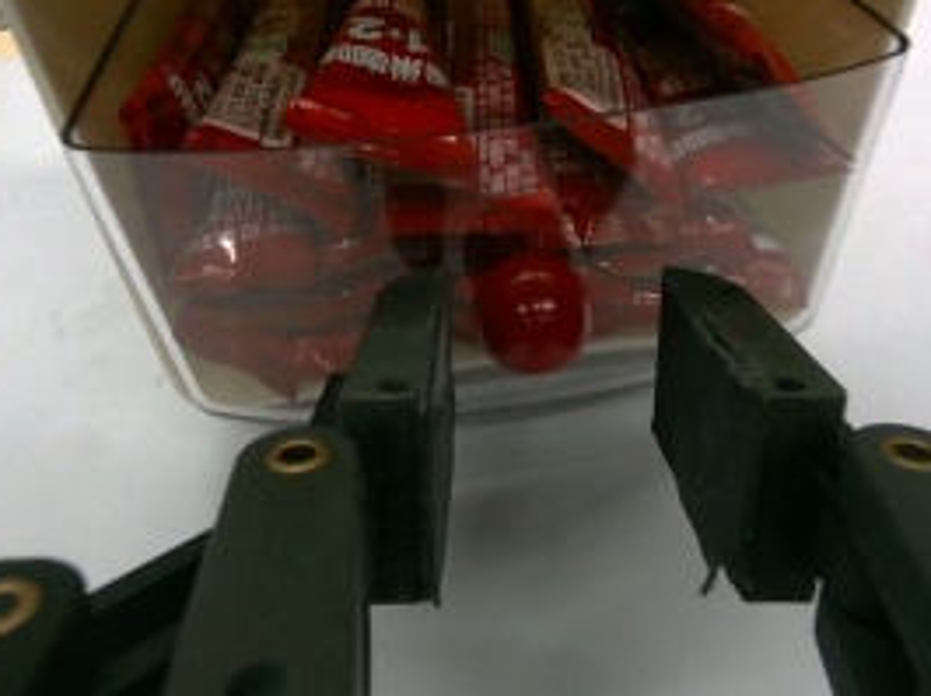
The depth of the small red round knob at (530, 309) is 89 mm.
The breadth of the small red round knob at (530, 309) is about 13 mm.
